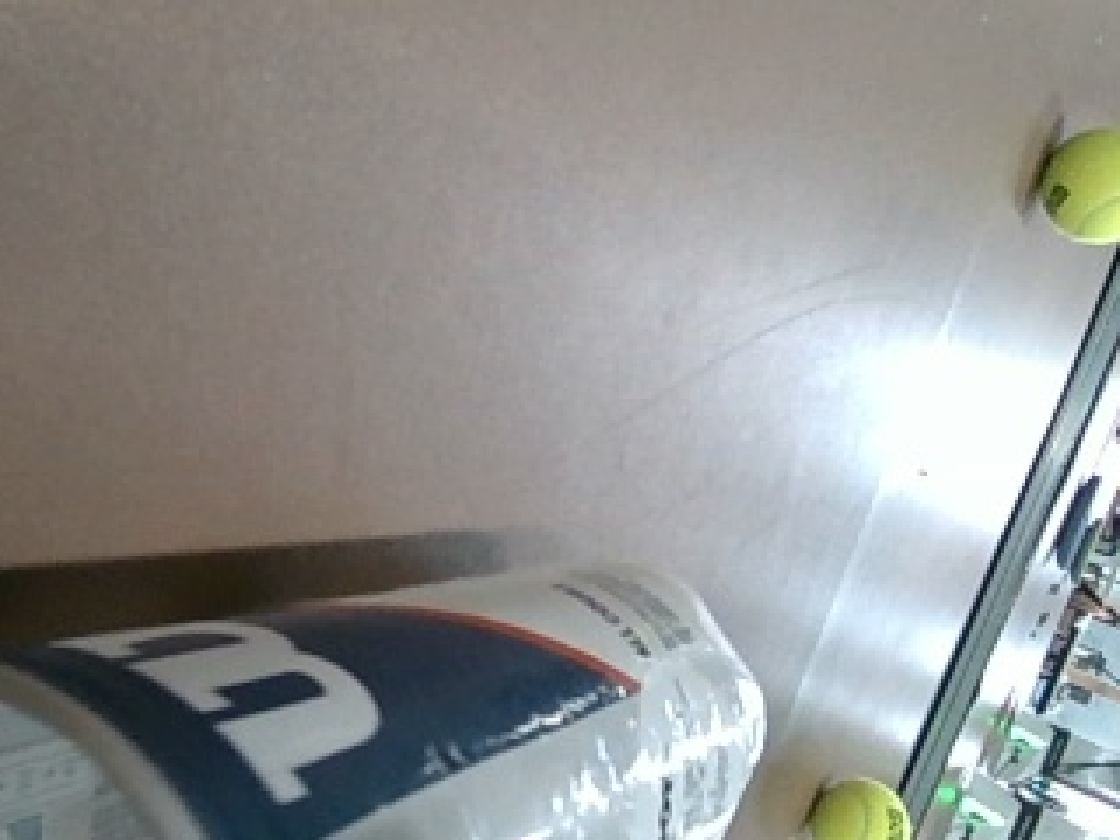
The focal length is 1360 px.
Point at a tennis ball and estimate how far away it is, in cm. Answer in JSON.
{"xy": [1100, 180], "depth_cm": 79.6}
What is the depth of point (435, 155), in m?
0.24
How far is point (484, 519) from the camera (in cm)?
30.9
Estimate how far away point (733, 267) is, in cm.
39.3
